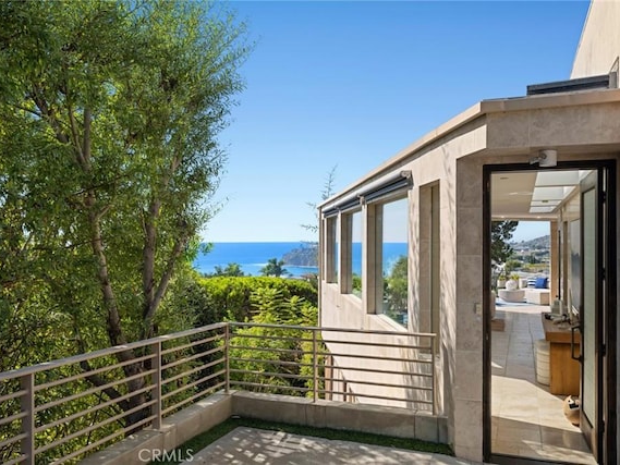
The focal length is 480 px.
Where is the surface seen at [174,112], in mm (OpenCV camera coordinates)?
(-1789, -1587, 6310)

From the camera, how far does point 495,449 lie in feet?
14.2

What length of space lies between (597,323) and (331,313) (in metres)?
7.81

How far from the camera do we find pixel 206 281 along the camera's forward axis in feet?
63.4

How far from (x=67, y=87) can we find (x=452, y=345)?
4550 mm

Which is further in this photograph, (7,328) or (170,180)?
(170,180)

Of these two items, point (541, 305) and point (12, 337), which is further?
point (541, 305)

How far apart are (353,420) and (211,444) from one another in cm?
144

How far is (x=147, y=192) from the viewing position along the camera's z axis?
584 centimetres

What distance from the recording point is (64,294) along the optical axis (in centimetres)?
501

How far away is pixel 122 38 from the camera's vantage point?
16.5 feet

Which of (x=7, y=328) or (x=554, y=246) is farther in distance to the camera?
(x=554, y=246)

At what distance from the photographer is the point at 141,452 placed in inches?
158

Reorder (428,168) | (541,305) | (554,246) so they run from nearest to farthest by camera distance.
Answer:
(428,168) → (554,246) → (541,305)

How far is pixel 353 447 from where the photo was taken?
179 inches

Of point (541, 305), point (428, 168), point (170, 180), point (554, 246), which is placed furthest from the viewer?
point (541, 305)

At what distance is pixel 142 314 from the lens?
6.88 metres

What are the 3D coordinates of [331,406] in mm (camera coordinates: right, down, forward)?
(230, 1837, 5028)

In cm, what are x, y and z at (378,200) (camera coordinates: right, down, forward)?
(107, -49, 741)

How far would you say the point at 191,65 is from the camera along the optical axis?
21.7 ft

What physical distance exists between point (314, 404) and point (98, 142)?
4057mm

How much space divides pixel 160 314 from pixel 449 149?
494 cm

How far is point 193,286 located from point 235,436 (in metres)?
4.22
